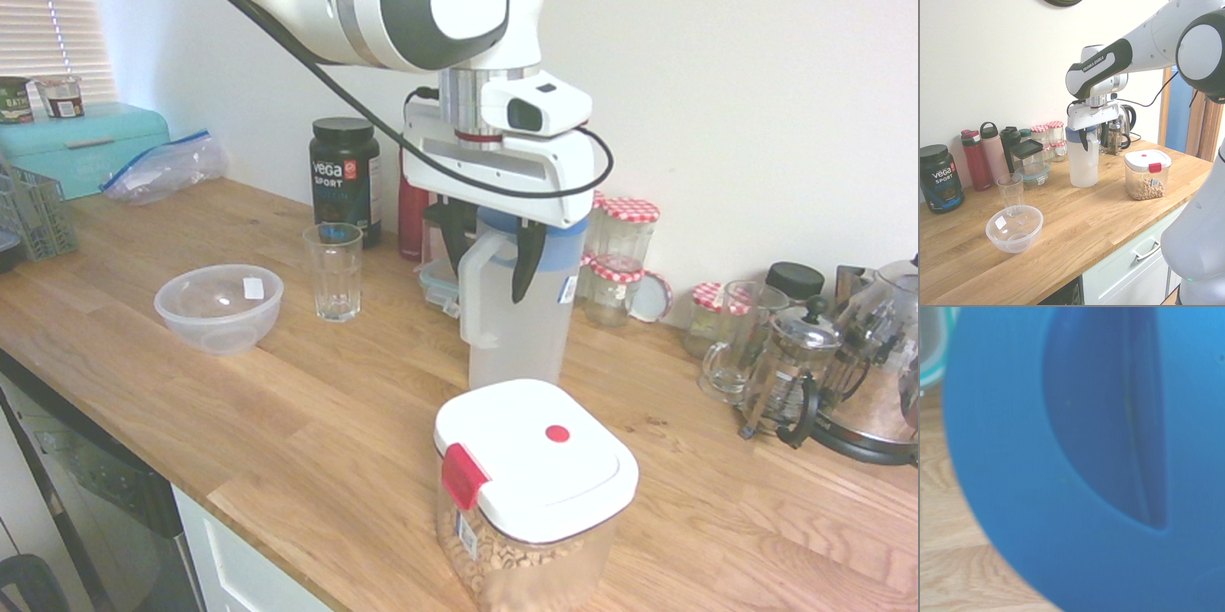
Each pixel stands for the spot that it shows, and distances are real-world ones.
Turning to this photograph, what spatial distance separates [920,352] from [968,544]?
0.510 ft

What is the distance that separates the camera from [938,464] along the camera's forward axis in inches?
13.06

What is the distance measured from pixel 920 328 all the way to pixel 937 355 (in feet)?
0.08

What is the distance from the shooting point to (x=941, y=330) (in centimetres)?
28.2

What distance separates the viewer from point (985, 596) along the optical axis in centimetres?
31.8

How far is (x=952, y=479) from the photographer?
33.1 centimetres

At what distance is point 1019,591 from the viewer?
0.32m

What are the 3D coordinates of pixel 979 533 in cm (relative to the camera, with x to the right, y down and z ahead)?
(-7.7, 6.2, 32.4)

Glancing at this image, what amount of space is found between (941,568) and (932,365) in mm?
162

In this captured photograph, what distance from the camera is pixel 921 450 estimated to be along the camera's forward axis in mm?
333

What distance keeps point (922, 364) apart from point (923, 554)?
0.15m

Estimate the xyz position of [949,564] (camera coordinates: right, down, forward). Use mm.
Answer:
(-101, 86, 321)

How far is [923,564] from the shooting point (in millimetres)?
320

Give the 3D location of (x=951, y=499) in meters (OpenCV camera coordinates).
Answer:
(-0.102, 0.033, 0.328)

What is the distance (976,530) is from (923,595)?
0.213 feet

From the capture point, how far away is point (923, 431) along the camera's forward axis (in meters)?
0.34

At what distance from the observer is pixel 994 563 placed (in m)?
0.32

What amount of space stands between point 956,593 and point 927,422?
14.5 cm
